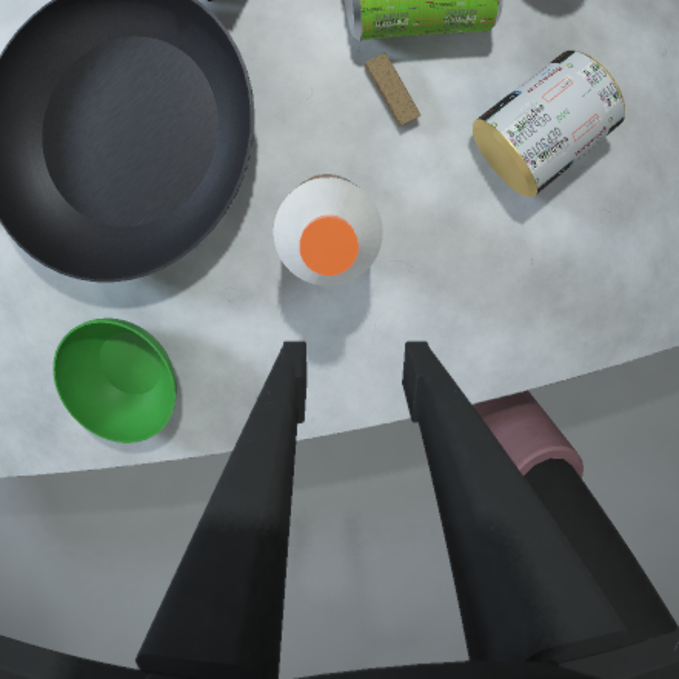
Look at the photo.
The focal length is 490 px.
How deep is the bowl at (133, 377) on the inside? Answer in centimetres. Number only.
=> 5
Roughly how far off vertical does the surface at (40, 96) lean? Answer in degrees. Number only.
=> 54
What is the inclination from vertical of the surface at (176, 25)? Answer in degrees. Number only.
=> 47
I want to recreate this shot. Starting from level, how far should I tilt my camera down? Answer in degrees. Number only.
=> 69
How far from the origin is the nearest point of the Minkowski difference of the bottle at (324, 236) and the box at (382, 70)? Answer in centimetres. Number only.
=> 6
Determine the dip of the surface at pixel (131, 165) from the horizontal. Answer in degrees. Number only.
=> 0
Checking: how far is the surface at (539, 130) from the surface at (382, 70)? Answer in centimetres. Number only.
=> 13
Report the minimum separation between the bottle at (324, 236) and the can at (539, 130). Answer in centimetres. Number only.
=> 10
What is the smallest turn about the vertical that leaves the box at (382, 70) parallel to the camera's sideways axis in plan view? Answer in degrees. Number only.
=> 61
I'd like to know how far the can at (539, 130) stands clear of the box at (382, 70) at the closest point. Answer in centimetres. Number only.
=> 4
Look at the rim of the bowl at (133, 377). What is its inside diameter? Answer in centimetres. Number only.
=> 11
